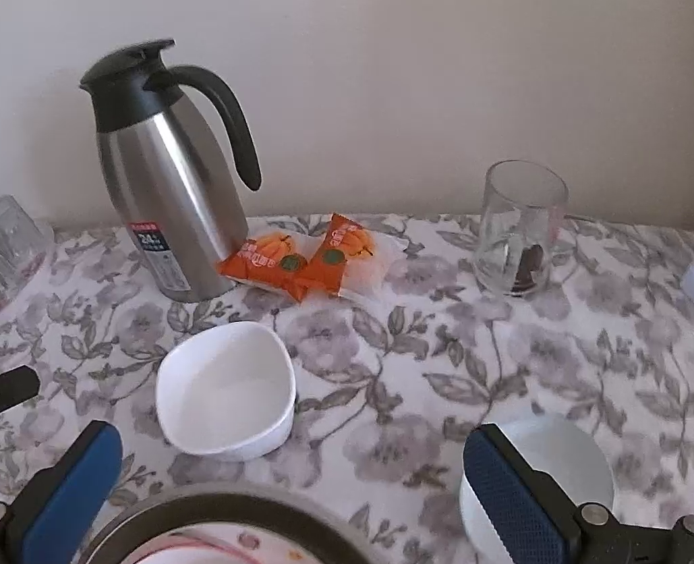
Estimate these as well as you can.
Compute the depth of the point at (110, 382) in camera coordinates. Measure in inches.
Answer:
Close to 14.6 in.
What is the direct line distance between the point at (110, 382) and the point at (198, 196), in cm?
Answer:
My estimate is 21.4 cm.
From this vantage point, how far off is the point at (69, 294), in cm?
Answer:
It's 47.6 cm away.
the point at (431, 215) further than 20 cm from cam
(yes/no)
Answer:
yes
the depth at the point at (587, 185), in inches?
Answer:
Looks like 18.7 in.
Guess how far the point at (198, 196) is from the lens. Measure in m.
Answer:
Maybe 0.370 m.
